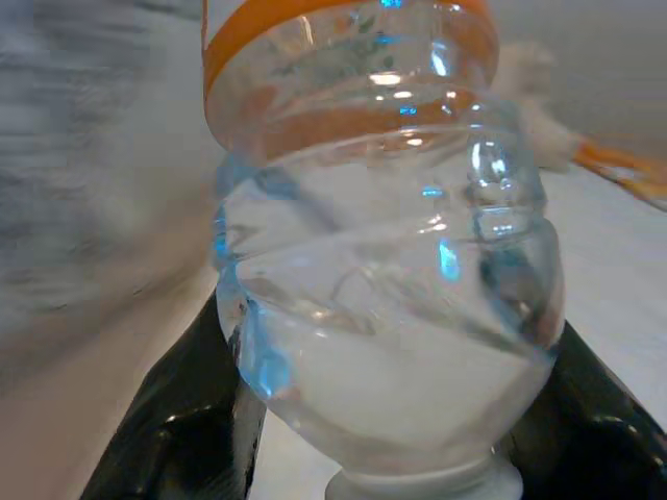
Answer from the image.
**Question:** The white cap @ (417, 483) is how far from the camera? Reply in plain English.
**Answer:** From the viewpoint of this photo, the white cap @ (417, 483) is 60 millimeters away.

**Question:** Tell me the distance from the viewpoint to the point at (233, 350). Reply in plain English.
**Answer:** The camera depth at the point at (233, 350) is 67 millimeters.

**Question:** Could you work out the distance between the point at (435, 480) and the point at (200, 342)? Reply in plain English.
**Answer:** The real-world distance between the point at (435, 480) and the point at (200, 342) is approximately 41 millimeters.

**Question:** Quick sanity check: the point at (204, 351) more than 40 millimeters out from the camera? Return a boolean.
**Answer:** true

